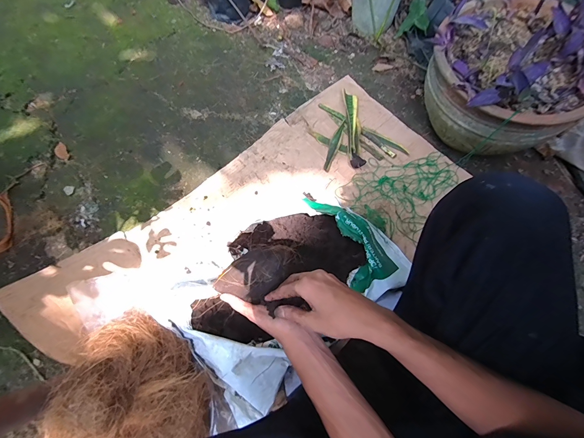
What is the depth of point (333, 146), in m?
0.767
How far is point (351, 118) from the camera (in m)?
0.778
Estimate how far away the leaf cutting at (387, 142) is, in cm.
77.9
